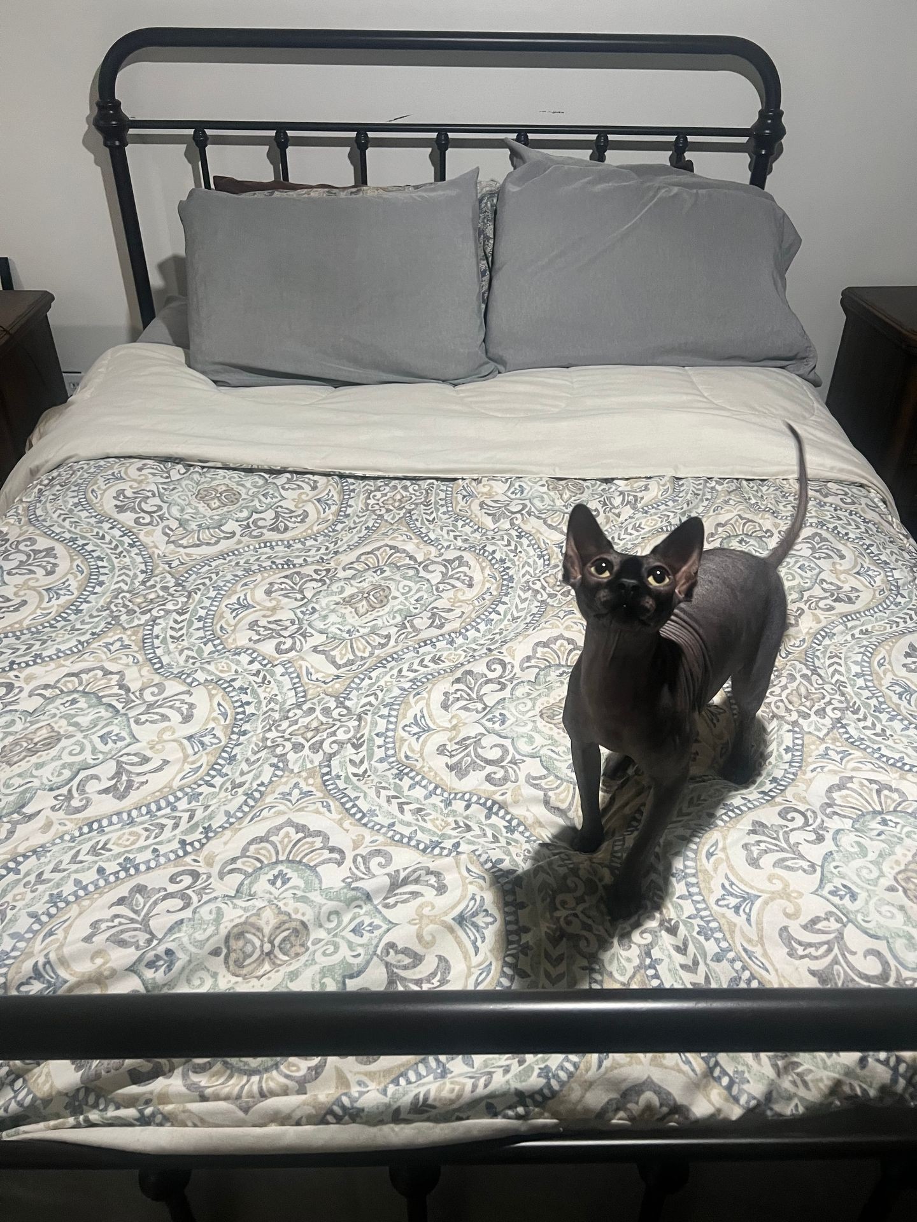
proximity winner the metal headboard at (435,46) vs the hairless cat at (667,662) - The hairless cat.
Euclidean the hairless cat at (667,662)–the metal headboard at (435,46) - 77.9 inches.
